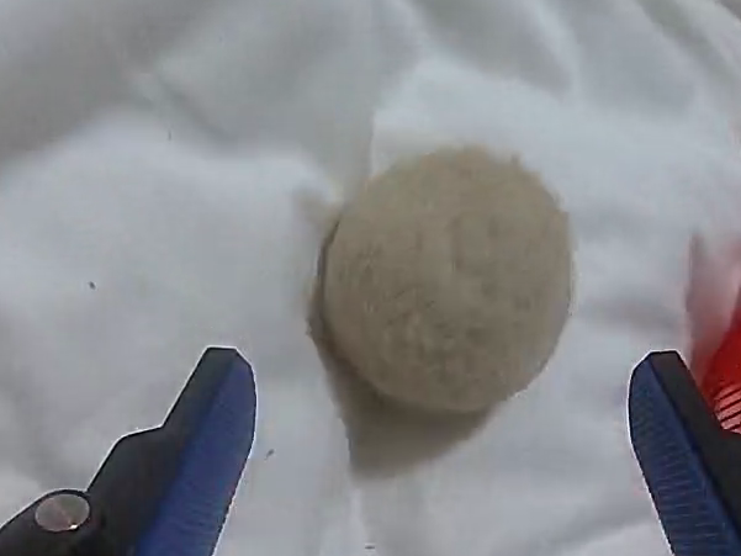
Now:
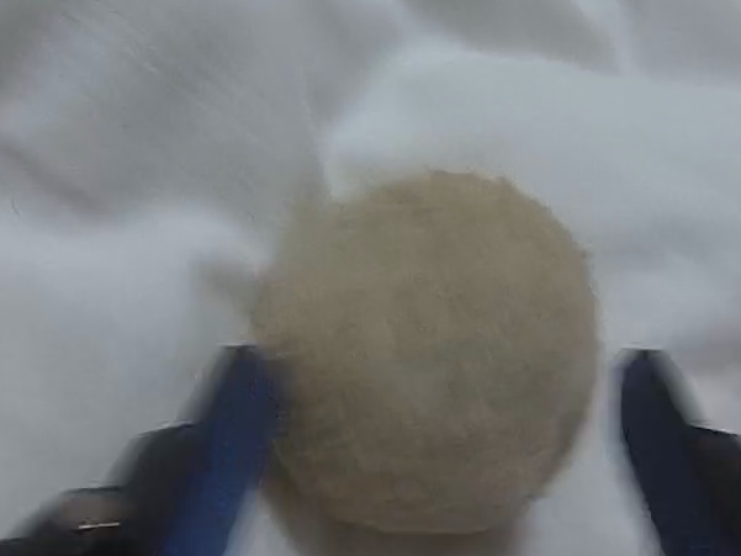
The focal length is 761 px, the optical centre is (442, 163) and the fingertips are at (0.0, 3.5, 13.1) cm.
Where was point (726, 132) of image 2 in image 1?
[654, 154]
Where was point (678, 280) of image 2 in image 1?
[615, 254]
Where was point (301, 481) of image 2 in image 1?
[364, 363]
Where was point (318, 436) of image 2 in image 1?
[393, 321]
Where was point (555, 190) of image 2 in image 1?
[546, 170]
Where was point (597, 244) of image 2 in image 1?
[571, 213]
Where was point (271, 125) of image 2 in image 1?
[346, 101]
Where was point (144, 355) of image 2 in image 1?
[263, 255]
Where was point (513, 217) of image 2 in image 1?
[526, 180]
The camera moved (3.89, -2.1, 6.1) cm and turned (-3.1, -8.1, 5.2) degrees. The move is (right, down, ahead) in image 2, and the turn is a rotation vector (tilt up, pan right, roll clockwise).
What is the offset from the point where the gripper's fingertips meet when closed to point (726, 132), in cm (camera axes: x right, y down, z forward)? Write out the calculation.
Same point in image 1: (654, 154)
Lens distortion: too large to triangulate
Depth ≈ 23.4 cm
Right of the camera ≈ 9.2 cm
Down from the camera ≈ -1.0 cm
From the fingertips = (right, down, depth) − fingertips = (9.2, -1.0, 23.4) − (0.0, 3.5, 13.1) = (9.2, -4.5, 10.3) cm
If I closed now, would that point be between the fingertips? no
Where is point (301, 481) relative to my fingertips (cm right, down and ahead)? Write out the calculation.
Same point in image 1: (364, 363)
Lens distortion: large, but it has little effect on this depth
With the camera's turn undone = (364, 363) rotated by (3.1, 8.1, -5.2) degrees = (488, 320)
Disparity in x = 488 − 301 = 187 px
Pixels from centre = 488 − 442 = 46 px
Depth = (focal length × move right − pixels from centre × move ahead) ÷ disparity = (761 × 3.89 − 46 × 6.1) ÷ 187 = (2960.29 − 280.6) ÷ 187 = 2679.69 ÷ 187 = 14.3 cm
Right of the camera ≈ -2.9 cm
Down from the camera ≈ 6.4 cm
From the fingertips = (right, down, depth) − fingertips = (-2.9, 6.4, 14.3) − (0.0, 3.5, 13.1) = (-2.9, 2.9, 1.2) cm
If I closed now, would that point be between the fingertips? no
